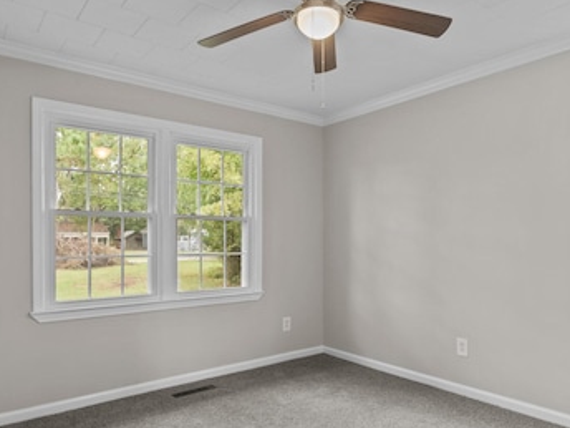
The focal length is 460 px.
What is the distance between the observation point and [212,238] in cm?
425

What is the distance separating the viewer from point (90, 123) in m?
3.58

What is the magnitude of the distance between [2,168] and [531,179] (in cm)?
358

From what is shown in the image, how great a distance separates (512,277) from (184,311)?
2608 mm

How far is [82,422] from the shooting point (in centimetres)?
310

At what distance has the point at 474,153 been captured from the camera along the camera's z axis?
11.5ft

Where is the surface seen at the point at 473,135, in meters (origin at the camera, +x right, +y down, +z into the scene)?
(1.45, -0.60, 3.53)

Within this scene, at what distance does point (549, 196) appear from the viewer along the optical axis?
3065 millimetres

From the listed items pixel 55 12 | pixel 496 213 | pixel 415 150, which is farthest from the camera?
pixel 415 150

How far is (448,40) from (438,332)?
221 cm

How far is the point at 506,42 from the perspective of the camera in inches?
121

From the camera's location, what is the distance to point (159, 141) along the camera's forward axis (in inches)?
152

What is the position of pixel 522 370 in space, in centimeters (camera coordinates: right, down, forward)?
(168, 111, 313)

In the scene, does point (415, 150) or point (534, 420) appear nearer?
point (534, 420)

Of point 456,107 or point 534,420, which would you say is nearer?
point 534,420

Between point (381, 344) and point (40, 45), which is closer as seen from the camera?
point (40, 45)

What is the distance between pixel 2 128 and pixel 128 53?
0.96m

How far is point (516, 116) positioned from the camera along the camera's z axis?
10.7 feet

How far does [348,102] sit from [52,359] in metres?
3.24

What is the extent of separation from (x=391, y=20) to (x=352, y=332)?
311 centimetres

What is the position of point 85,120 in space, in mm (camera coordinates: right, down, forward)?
(-1462, -678, 3546)

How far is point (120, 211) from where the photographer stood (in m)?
3.70

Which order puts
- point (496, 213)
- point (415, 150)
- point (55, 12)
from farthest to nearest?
1. point (415, 150)
2. point (496, 213)
3. point (55, 12)
